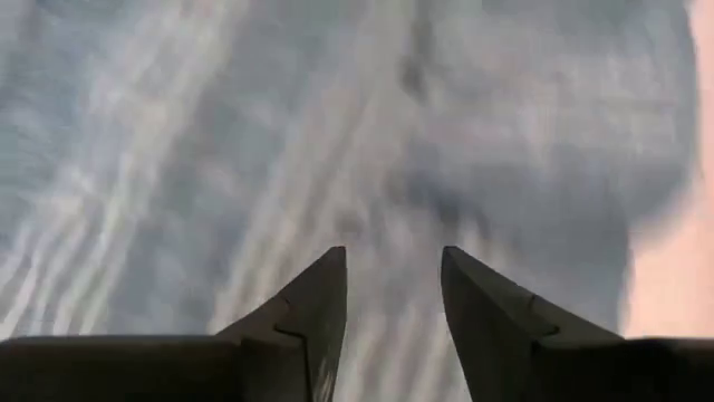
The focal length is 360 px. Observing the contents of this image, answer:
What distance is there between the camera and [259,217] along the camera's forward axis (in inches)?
7.68

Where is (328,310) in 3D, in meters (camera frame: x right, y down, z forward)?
(-0.006, 0.022, 0.074)

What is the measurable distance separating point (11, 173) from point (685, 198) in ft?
1.276

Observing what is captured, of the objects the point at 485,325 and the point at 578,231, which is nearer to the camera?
the point at 485,325

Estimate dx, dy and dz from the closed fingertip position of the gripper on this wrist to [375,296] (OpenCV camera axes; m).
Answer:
(-0.002, 0.030, 0.076)

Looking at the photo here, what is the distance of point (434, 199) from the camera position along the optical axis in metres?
0.196

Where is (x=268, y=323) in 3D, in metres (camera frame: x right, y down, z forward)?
(-0.015, 0.021, 0.061)

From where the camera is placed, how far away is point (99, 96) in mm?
215

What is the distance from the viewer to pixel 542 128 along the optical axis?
0.207 m

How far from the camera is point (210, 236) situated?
0.193m

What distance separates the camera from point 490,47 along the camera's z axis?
0.716 feet

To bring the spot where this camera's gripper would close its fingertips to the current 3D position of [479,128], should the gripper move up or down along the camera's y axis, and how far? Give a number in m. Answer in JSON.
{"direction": "up", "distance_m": 0.060}

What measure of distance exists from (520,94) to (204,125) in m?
0.186

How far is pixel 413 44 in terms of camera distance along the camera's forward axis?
0.216m

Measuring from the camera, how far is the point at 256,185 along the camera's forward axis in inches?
7.84

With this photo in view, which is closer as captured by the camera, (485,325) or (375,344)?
(485,325)

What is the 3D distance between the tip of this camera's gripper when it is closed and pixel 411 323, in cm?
8.8

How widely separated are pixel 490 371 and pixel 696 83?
0.795ft

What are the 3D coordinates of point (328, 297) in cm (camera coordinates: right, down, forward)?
(-0.6, 1.9, 7.4)

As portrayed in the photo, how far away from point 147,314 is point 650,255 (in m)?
0.267

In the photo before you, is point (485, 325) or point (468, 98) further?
point (468, 98)

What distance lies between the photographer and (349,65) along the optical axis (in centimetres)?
21.5

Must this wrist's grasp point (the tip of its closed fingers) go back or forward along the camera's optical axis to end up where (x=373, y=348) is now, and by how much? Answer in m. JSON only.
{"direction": "forward", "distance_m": 0.071}

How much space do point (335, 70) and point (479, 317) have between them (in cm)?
17.6

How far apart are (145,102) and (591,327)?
0.778ft
